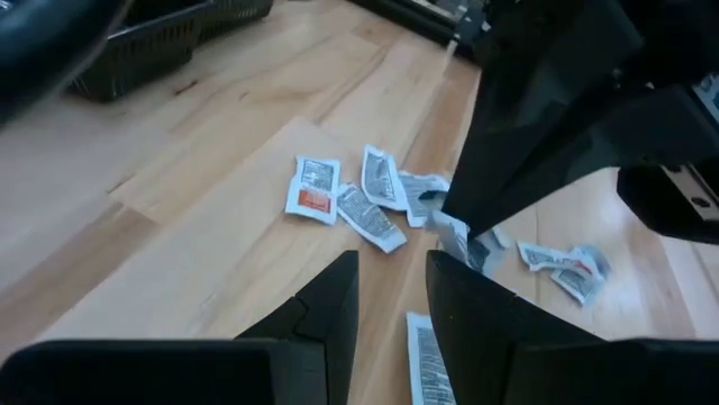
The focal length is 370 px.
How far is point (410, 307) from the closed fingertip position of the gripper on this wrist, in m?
0.109

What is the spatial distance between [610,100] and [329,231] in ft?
0.528

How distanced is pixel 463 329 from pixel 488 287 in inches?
0.41

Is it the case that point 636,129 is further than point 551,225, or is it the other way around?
point 551,225

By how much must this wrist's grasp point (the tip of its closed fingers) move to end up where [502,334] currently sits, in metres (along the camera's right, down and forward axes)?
(0.014, 0.003, -0.048)

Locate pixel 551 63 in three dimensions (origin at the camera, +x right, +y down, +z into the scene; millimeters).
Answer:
(58, -43, 110)

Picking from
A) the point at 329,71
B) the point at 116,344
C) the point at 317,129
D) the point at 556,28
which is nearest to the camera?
the point at 116,344

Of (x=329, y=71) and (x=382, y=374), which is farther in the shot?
(x=329, y=71)

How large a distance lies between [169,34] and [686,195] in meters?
0.305

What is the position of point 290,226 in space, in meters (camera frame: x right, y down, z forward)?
(-0.044, 0.013, 0.223)

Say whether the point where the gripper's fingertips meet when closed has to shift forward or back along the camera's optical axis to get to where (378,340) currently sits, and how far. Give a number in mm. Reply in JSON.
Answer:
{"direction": "forward", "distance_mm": 81}

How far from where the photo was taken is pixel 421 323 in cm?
20.3

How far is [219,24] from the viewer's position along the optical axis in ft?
1.093

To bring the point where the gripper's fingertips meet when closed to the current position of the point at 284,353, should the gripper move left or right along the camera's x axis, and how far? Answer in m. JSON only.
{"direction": "left", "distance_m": 0.018}

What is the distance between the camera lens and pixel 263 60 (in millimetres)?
349

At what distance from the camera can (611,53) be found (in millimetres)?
104

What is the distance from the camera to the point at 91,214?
18.8 cm

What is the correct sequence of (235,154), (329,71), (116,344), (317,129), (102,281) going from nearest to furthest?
(116,344), (102,281), (235,154), (317,129), (329,71)

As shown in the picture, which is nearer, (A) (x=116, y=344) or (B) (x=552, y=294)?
(A) (x=116, y=344)

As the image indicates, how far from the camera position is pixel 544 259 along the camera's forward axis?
27.1 cm

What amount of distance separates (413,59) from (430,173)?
0.229 metres

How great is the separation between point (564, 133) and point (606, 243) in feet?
0.840

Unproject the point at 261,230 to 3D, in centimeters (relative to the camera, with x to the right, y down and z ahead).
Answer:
(-5.9, 1.4, 21.5)

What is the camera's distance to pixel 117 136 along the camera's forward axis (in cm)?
22.8

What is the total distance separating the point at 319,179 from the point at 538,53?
6.62 inches

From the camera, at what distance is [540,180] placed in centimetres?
11.9

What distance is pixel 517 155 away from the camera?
0.118 m
